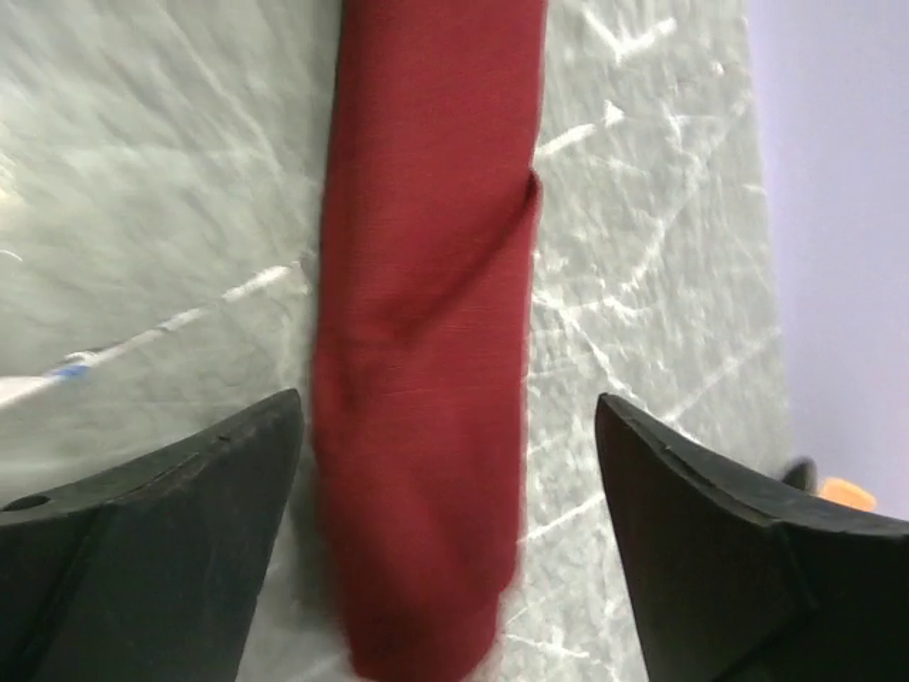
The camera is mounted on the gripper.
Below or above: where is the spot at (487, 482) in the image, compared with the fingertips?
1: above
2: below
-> 2
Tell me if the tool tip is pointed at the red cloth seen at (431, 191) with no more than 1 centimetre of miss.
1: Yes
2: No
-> 2
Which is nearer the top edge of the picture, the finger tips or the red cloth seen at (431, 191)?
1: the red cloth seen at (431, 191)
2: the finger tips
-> 1
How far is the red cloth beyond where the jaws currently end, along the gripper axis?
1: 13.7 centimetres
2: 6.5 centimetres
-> 2
